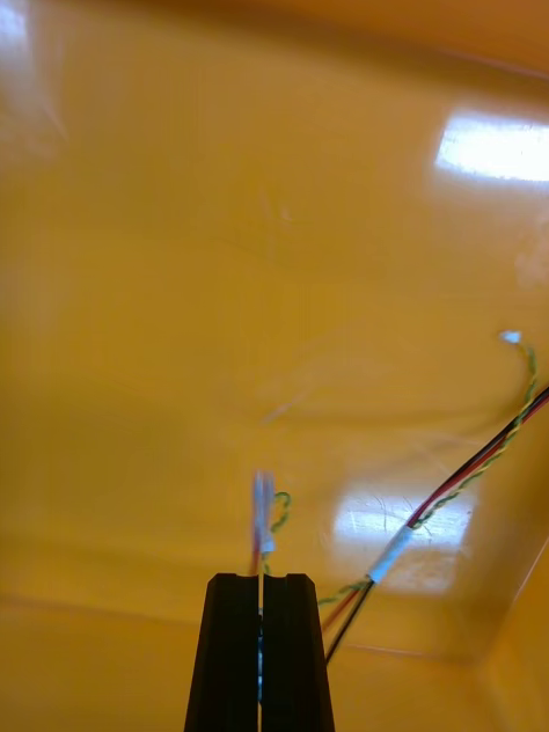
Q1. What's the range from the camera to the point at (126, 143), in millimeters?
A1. About 148 mm.

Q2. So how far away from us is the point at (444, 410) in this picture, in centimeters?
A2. About 19.1 cm.

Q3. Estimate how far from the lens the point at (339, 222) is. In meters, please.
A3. About 0.161 m.

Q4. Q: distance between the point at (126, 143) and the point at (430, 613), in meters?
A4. About 0.255 m.

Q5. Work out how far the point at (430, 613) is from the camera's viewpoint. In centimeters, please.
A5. About 23.6 cm.

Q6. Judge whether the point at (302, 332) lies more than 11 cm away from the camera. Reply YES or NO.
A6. YES.

